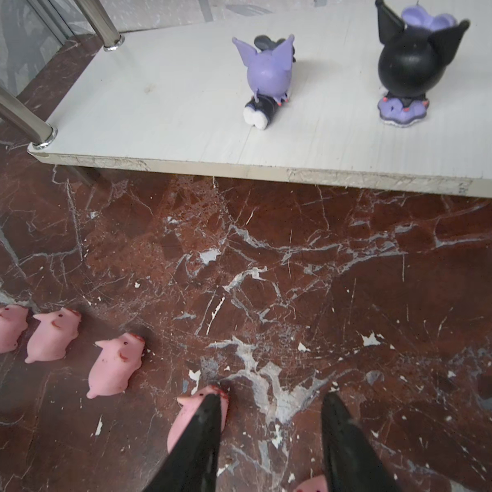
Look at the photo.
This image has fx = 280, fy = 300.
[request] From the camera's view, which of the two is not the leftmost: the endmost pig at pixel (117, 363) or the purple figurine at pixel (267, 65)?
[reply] the purple figurine
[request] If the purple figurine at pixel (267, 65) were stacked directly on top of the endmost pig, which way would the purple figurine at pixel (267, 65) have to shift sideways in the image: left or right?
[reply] left
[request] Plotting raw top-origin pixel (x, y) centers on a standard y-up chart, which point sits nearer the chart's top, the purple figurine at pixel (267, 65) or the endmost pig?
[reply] the endmost pig
